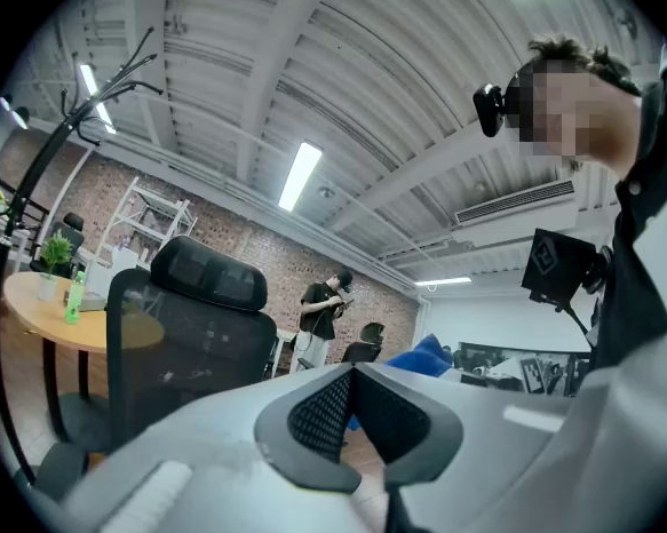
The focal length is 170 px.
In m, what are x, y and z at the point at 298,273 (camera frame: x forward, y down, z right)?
(3.086, 0.132, -0.638)

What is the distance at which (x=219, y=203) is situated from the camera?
253.2 centimetres

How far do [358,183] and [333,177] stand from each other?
0.355 m

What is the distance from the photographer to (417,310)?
4.516 meters

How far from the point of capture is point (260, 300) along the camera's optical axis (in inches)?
21.50

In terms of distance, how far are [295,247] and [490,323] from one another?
4.239 metres

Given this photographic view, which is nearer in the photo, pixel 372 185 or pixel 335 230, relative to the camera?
pixel 372 185

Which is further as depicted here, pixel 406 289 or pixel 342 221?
pixel 406 289

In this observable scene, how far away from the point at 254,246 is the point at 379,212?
6.877 ft

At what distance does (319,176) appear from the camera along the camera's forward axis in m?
1.952

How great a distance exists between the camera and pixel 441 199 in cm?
191.8

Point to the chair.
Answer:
(187, 345)

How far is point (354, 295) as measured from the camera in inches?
141.16

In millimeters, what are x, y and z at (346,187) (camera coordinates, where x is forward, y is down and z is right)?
(2342, -1132, 168)

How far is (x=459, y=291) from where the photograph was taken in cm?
337.7

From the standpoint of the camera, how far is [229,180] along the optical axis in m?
2.273

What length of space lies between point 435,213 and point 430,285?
71.48 inches

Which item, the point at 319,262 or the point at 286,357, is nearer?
the point at 286,357
